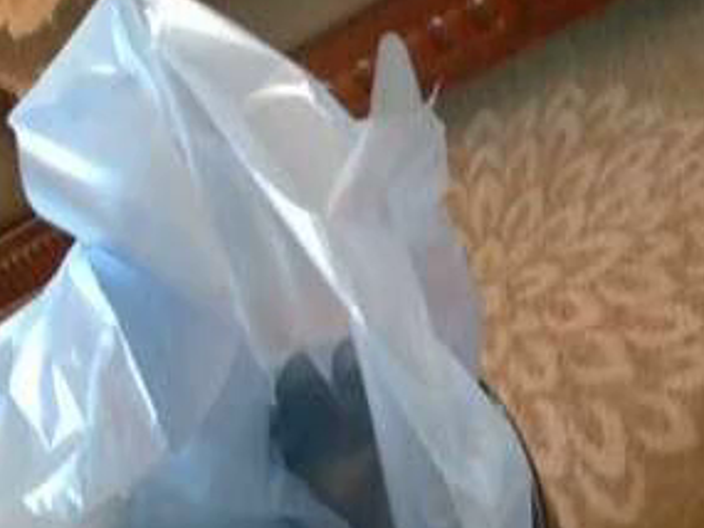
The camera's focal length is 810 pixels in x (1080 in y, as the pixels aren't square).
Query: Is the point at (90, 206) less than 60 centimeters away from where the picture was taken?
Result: yes
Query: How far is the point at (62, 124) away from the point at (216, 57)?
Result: Best guess: 66 millimeters.
